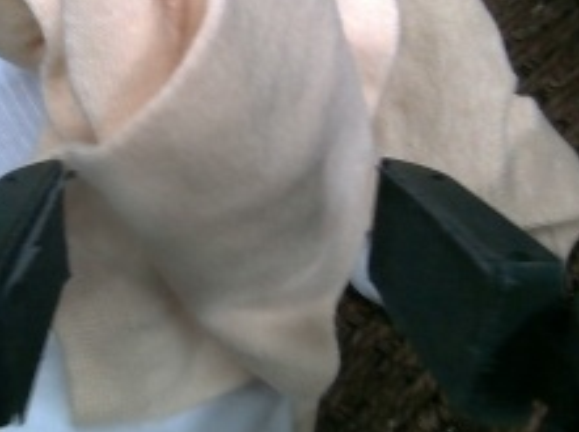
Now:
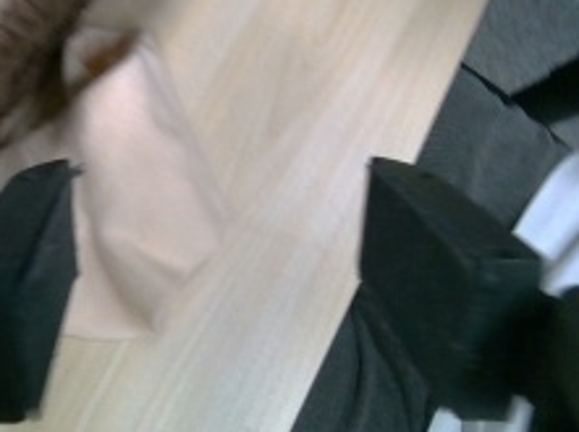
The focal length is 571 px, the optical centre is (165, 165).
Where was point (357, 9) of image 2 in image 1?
out of view
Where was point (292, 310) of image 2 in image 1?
out of view
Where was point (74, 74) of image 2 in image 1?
hidden
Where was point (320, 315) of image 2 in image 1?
out of view
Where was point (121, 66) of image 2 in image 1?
out of view
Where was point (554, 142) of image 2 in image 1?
out of view
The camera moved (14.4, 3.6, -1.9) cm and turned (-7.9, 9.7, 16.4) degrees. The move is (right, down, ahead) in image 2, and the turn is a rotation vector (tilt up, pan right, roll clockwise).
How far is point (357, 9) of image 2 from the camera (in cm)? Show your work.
In image 1: out of view, so can't triangulate
Estimated depth ≈ 27.6 cm
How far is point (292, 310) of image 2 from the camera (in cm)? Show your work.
In image 1: out of view, so can't triangulate
Estimated depth ≈ 24.9 cm
